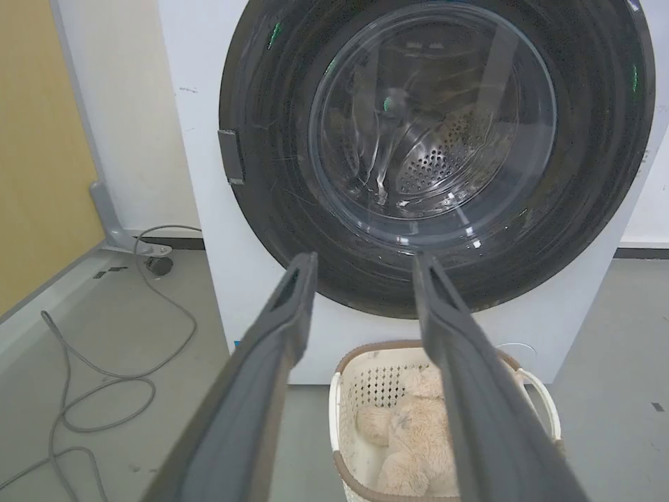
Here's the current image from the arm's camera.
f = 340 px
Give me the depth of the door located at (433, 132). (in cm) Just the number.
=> 45.9
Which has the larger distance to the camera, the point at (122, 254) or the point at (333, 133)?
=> point at (122, 254)
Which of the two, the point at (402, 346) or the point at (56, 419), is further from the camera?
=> point at (56, 419)
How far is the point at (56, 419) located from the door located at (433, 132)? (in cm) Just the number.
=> 83.7
